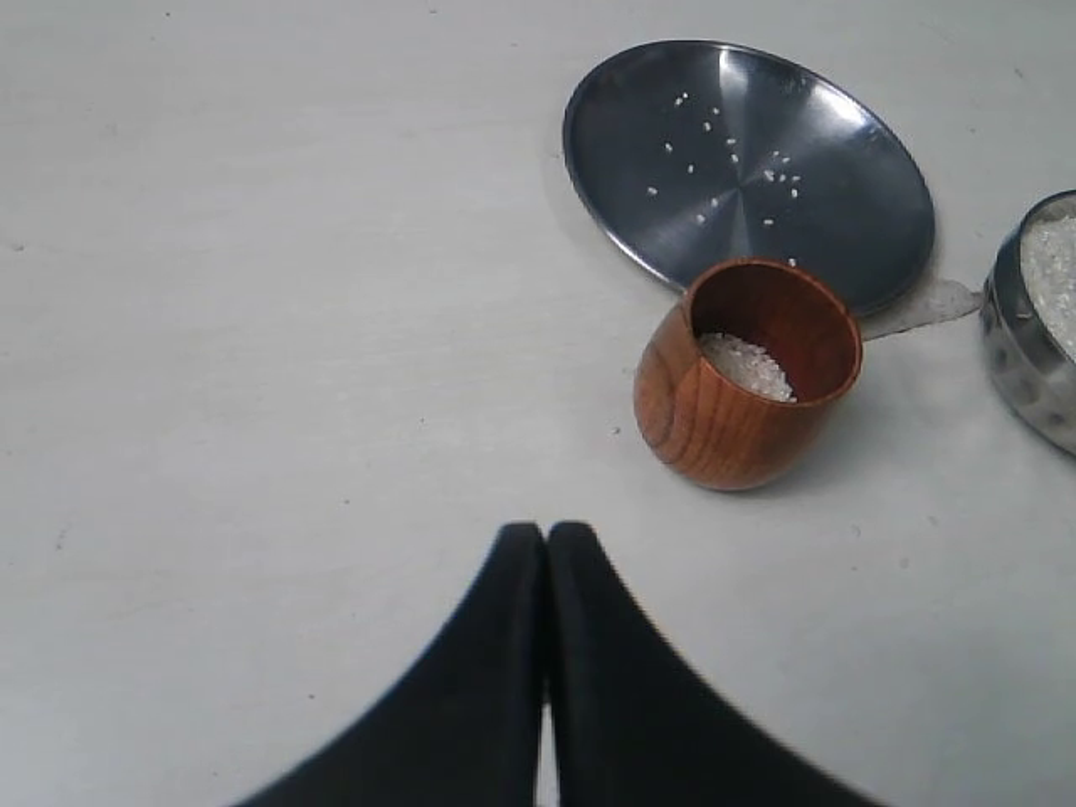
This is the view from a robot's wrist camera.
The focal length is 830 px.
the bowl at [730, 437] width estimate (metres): 0.068
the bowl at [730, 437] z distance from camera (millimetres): 299
